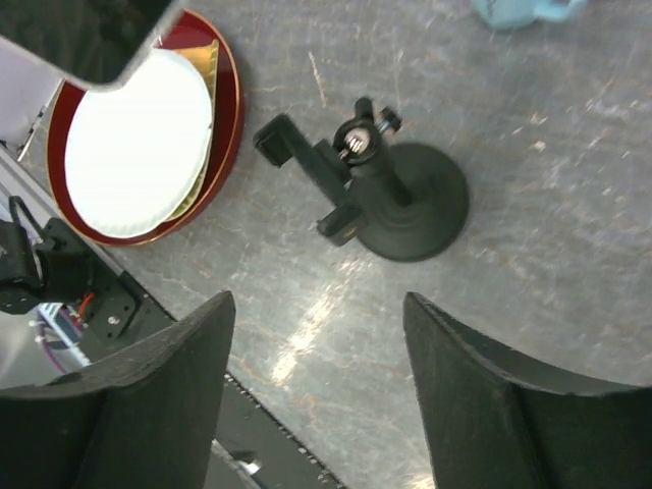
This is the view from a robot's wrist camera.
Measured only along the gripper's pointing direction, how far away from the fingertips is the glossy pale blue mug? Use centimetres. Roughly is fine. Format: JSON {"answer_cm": 28}
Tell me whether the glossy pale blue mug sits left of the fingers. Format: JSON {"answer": false}
